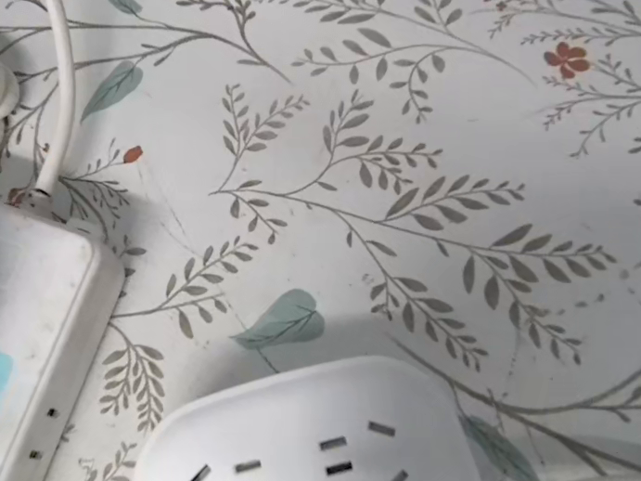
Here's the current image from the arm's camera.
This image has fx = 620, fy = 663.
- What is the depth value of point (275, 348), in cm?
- Somewhere near 22.0 cm.
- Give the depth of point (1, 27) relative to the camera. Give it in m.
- Roughly 0.267 m.
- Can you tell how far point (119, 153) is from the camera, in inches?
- Estimated at 9.6 in.
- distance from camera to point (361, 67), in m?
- Its depth is about 0.253 m.
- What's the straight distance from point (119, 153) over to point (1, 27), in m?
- About 0.088 m.
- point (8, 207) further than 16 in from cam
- no
